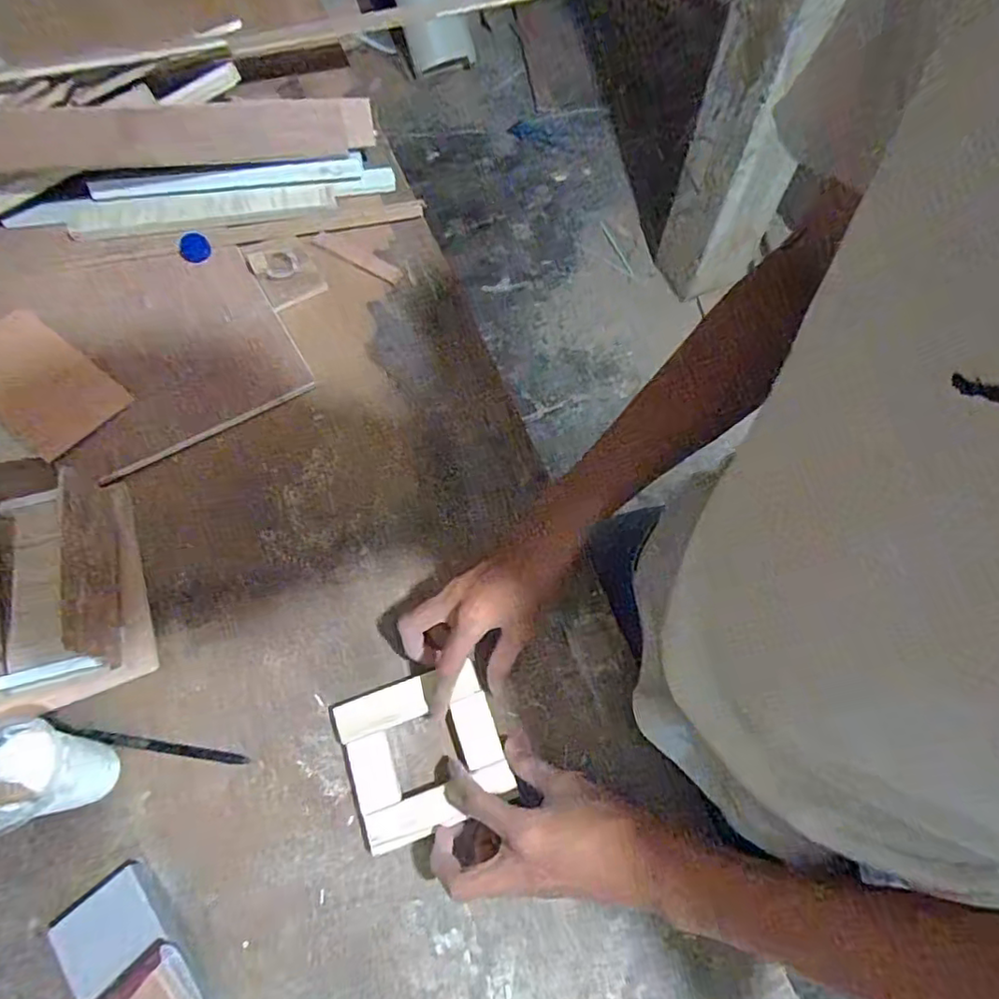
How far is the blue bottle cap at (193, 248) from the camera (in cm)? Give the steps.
Endpoints: (178, 248), (212, 248)
True span ≈ 3.8 cm
Span in pixels = 212 - 178 = 34 px
Focal length ≈ 600 px
Distance from the camera = focal length · true span / span in pixels = 600 · 3.8 / 34 = 67.1 cm
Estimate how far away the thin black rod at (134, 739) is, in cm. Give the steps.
Endpoints: (49, 724), (248, 763)
True span ≈ 16.3 cm
Span in pixels = √((248 - 49)² + (763 - 724)²) = 203 px
Distance from the camera = focal length · true span / span in pixels = 600 · 16.3 / 203 = 48.2 cm
